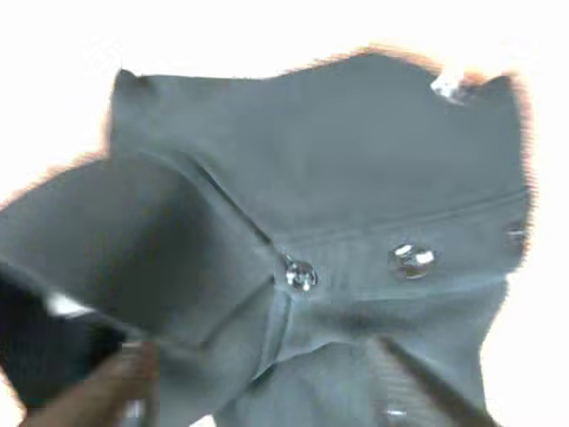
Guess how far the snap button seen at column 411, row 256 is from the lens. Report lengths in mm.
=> The snap button seen at column 411, row 256 sits about 170 mm away.
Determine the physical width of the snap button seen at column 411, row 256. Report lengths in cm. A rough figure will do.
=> The snap button seen at column 411, row 256: about 2 cm.
